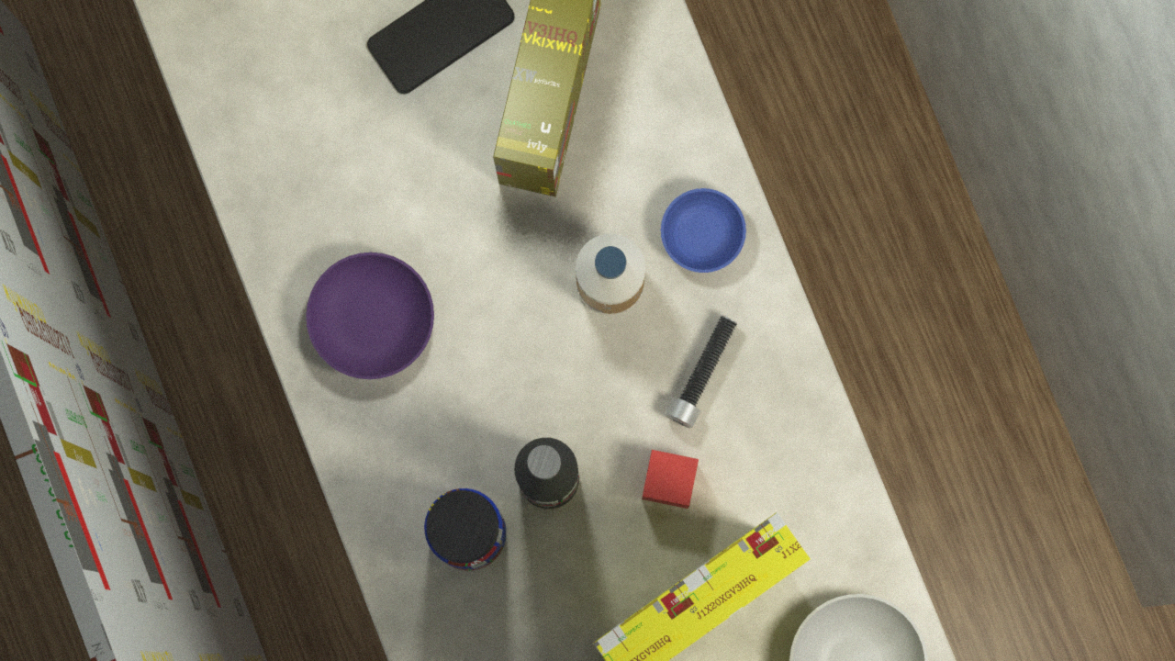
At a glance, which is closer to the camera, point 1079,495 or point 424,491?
point 424,491

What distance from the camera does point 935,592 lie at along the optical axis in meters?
3.410

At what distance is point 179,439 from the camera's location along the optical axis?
340.4 cm

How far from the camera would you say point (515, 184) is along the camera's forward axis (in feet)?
9.067

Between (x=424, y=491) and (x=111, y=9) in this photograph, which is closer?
(x=424, y=491)

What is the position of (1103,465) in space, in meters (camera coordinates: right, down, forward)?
(0.613, 0.161, 3.303)

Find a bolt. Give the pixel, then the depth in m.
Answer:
(700, 375), 2.740 m

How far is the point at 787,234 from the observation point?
346.5cm

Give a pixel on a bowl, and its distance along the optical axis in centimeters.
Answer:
(703, 230), 277.7 centimeters

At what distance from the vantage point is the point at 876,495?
2.749m

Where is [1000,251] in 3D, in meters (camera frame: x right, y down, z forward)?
(0.507, -0.097, 3.414)

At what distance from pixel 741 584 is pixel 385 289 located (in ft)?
1.756

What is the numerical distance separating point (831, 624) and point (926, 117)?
3.144ft

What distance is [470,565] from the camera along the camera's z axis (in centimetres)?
263.0

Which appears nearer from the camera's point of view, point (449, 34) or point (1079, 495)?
point (449, 34)

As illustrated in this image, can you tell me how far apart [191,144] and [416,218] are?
23.9cm

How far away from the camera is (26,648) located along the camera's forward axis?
3409mm

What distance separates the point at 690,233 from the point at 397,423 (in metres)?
0.348

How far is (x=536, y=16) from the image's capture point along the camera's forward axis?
2655 millimetres
